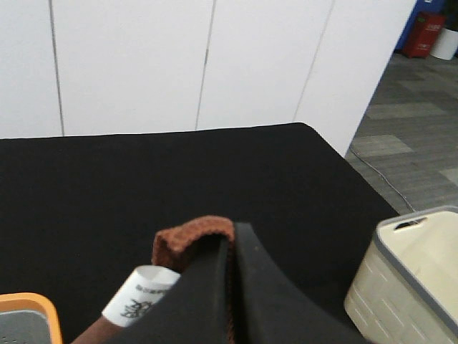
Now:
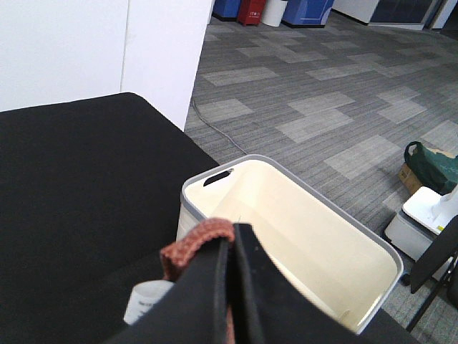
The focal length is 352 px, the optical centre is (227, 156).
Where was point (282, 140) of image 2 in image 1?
[447, 186]
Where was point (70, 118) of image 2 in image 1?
[252, 141]
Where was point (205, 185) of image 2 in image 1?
[396, 229]
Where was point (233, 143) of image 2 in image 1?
[387, 182]
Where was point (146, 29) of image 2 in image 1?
[327, 65]
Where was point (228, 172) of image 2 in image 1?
[420, 220]
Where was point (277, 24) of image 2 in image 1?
[449, 57]
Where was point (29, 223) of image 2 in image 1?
hidden
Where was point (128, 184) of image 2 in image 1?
[301, 210]
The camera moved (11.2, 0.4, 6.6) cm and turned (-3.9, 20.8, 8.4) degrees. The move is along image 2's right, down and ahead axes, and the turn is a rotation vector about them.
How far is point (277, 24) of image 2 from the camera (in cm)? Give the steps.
In image 1: (449, 57)
Lens distortion: small
Without the rotation = (449, 57) rotated by (3.9, -20.8, -8.4) degrees = (286, 26)
Disparity in x = 286 - 277 = 9 px, too small to triangulate
Estimated depth ≈ 537.4 cm
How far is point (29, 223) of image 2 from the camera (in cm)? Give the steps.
In image 1: hidden, so can't triangulate
Estimated depth ≈ 72.1 cm
